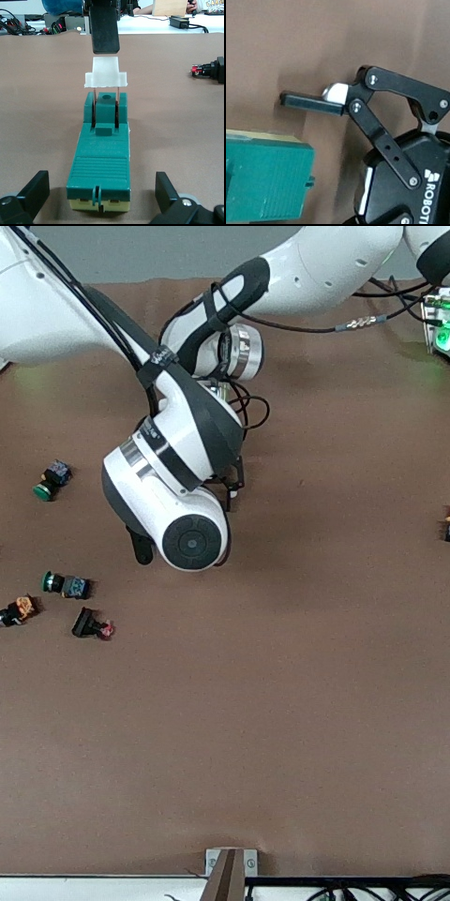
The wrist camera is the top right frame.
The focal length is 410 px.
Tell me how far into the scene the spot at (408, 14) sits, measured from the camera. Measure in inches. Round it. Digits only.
12

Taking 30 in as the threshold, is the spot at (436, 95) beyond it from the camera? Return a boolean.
false

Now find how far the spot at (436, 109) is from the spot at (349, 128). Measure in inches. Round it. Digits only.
3

